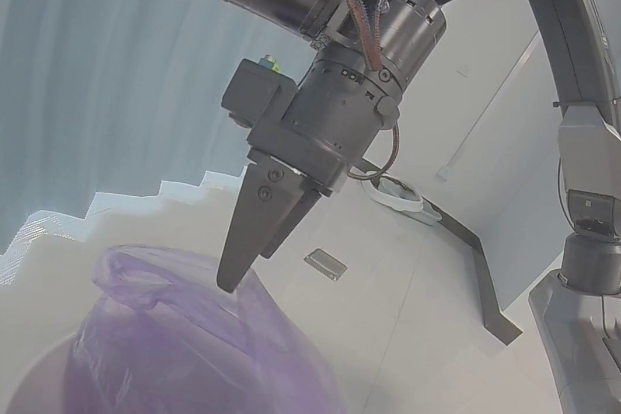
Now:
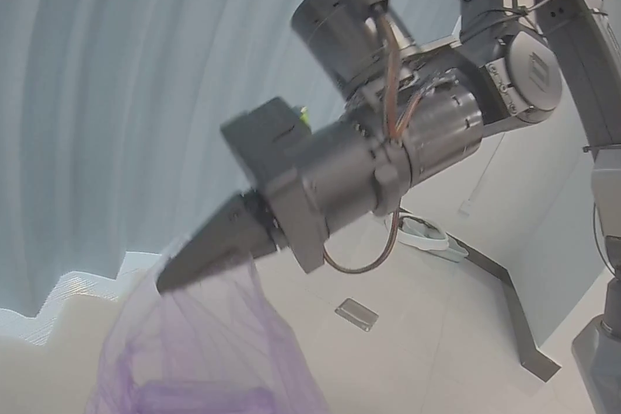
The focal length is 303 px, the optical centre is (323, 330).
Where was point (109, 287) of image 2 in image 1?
[77, 227]
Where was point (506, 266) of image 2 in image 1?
[478, 234]
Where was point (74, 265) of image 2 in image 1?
[43, 204]
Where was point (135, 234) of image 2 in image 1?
[107, 174]
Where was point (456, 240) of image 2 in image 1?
[431, 203]
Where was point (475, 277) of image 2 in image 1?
[447, 242]
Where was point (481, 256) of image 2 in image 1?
[454, 222]
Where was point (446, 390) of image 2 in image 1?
[409, 342]
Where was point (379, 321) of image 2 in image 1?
[347, 272]
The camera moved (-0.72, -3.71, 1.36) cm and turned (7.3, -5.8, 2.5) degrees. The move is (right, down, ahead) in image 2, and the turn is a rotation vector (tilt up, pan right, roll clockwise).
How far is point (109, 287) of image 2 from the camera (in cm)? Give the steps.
Same point in image 1: (77, 227)
Lens distortion: too large to triangulate
Depth ≈ 65.8 cm
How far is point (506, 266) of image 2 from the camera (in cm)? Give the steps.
Same point in image 1: (478, 234)
Lens distortion: too large to triangulate
Depth ≈ 182.9 cm
